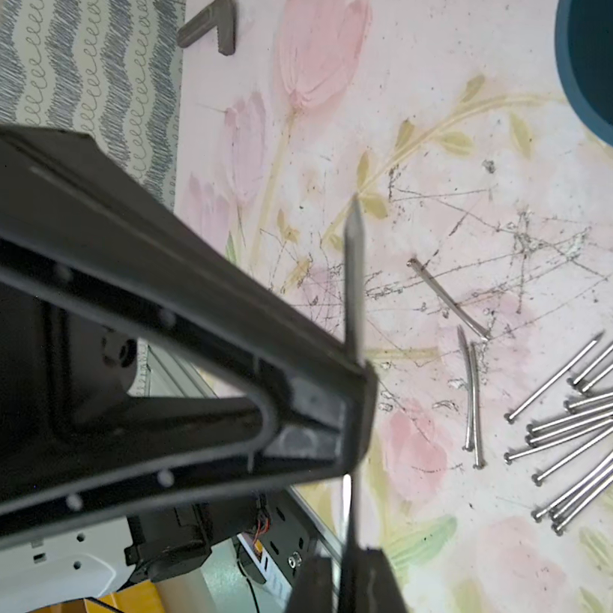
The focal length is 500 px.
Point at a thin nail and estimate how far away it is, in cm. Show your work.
Position in the image: (587, 348)
Opposite edges: (506, 421), (603, 332)
Size in pixels = sqrt((603 - 506)**2 + (421 - 332)**2) = 132 px
Physical size ~ 7.4 cm
Distance from the camera = focal length * physical size / size in pixels = 500 * 7.4 / 132 = 28.0 cm
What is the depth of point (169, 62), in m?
0.624
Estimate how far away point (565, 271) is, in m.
0.268
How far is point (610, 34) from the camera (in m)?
0.202
